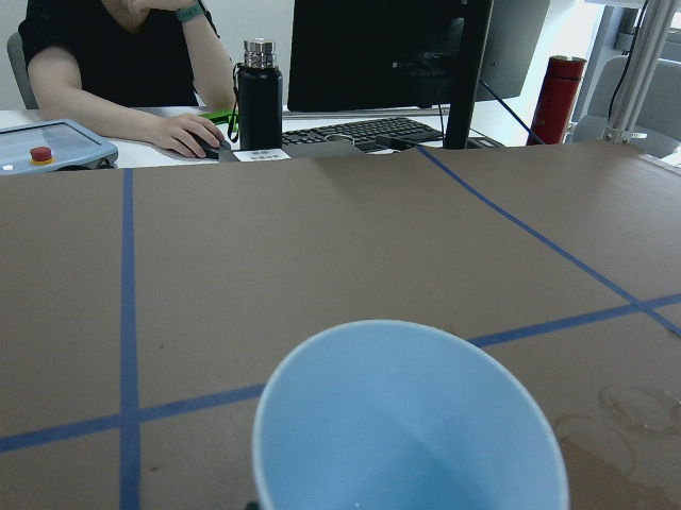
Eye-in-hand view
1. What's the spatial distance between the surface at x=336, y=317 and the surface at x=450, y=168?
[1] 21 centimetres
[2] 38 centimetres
2
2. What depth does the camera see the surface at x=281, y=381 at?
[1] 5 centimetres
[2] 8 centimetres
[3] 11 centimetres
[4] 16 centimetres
4
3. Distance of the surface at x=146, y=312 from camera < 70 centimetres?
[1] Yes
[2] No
1
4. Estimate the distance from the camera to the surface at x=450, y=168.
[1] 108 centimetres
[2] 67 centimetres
2
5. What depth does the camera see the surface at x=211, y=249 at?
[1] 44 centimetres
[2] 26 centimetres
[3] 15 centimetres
1
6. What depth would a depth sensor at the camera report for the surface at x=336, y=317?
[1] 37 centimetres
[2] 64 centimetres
1
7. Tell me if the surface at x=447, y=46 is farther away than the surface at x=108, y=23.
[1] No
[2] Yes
1
